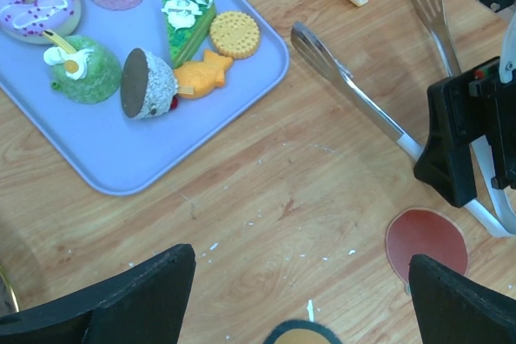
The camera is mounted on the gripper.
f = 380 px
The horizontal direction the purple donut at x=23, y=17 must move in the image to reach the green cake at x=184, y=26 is right.
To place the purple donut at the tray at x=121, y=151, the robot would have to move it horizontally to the right in the image.
